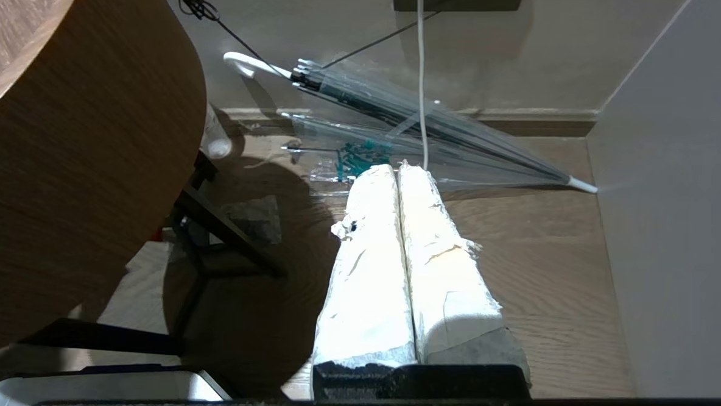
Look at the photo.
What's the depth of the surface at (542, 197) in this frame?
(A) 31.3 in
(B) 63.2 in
(A)

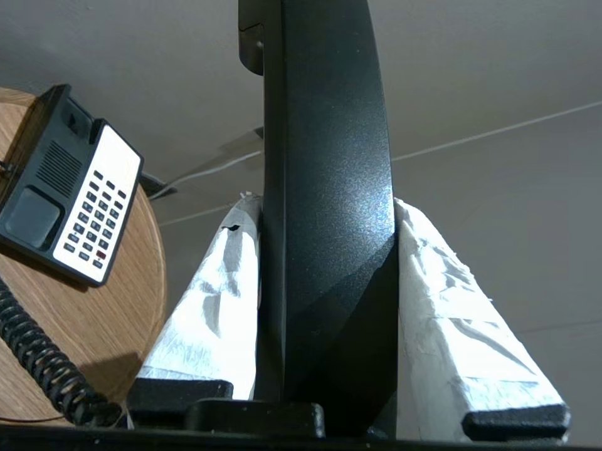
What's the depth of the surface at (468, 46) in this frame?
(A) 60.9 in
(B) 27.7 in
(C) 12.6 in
(B)

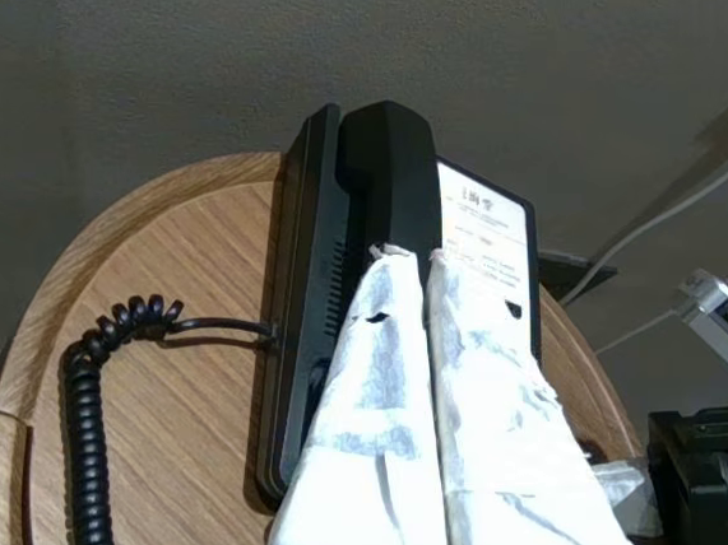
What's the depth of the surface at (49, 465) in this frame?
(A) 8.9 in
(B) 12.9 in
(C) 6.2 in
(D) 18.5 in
(B)

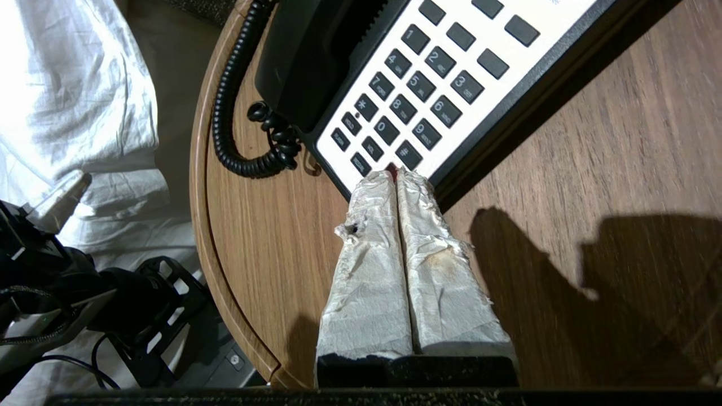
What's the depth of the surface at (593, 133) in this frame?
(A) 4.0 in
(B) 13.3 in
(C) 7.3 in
(C)

